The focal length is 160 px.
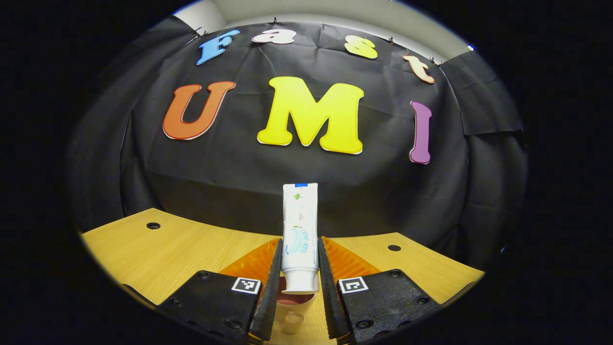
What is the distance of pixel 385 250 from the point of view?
406 millimetres

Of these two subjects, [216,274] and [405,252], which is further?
[405,252]

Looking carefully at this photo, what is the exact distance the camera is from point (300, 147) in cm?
46.4

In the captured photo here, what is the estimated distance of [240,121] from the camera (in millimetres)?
448

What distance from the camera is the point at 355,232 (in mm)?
514

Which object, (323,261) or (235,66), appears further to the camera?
(235,66)

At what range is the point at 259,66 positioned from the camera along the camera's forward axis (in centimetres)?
46.7

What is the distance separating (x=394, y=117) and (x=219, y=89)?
26.63 inches

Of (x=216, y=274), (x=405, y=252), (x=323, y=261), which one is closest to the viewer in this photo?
(x=216, y=274)

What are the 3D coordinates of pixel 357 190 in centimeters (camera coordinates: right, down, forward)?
(16.7, 6.7, 48.8)

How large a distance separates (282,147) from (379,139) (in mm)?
332

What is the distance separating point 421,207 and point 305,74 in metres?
0.752

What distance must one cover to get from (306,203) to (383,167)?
1.438 ft

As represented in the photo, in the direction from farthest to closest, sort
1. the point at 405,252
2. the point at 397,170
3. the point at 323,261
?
the point at 397,170 > the point at 405,252 > the point at 323,261

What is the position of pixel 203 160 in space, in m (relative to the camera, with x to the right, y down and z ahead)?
(-0.327, -0.046, 0.417)

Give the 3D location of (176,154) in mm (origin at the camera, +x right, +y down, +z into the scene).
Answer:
(-446, -76, 395)

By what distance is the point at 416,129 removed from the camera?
50.2 centimetres

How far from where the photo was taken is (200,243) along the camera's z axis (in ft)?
0.998

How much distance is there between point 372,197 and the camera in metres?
0.502

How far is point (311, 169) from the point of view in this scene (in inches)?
18.14

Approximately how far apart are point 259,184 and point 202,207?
223mm

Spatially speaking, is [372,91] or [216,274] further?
[372,91]

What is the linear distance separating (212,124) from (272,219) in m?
0.407
